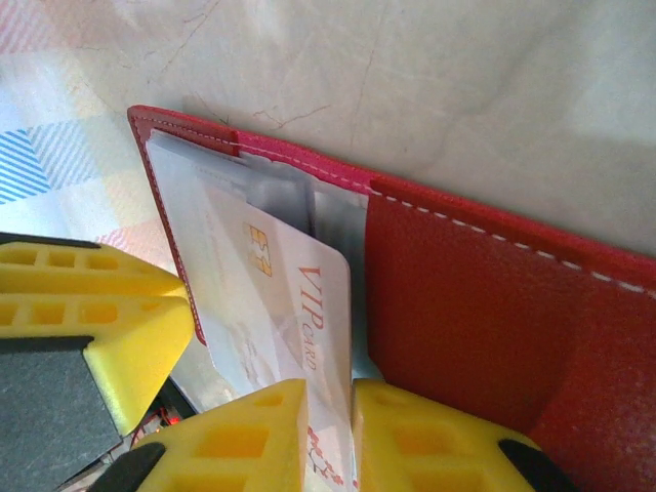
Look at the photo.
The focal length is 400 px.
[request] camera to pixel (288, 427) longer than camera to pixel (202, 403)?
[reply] No
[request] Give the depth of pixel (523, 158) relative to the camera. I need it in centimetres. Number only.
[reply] 5.0
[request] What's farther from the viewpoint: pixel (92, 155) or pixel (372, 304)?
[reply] pixel (92, 155)
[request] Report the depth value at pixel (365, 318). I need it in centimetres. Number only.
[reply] 8.2
